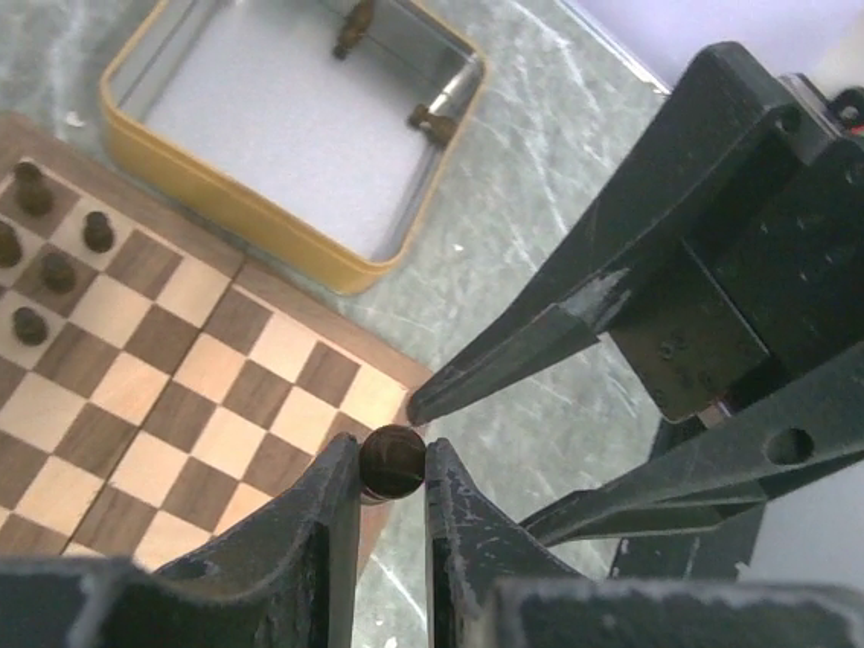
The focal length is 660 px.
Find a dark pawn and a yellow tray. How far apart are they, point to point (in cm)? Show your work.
Dark pawn: at (390, 456), depth: about 14.4 cm
Yellow tray: at (256, 125), depth: about 41.8 cm
Difference across the image: about 20.1 cm
Depth difference = 41.8 - 14.4 = 27.4 cm
Distance = sqrt(difference across the image^2 + depth difference^2) = sqrt(20.1^2 + 27.4^2) = 34.0 cm
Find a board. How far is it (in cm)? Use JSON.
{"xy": [104, 441], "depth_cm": 33.0}
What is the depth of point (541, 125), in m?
0.522
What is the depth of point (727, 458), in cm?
15.0
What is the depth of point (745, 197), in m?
0.160
